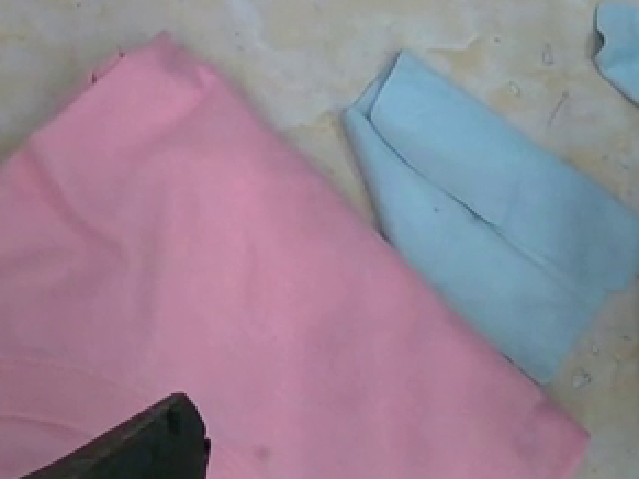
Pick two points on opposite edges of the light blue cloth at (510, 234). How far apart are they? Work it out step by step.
Physical span ≈ 13.4 cm
Endpoints: (356, 104), (598, 307)
Apparent span = √((598 − 356)² + (307 − 104)²) = 316 px
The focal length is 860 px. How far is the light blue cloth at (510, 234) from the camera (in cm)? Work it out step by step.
Distance from the camera = focal length × physical span ÷ apparent span = 860 × 13.4 ÷ 316 = 36.5 cm
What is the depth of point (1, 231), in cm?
28.0
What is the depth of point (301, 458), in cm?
30.1
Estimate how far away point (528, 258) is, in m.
0.36
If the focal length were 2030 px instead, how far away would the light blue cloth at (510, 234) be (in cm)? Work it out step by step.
Distance from the camera = focal length × physical span ÷ apparent span = 2030 × 13.4 ÷ 316 = 86.1 cm
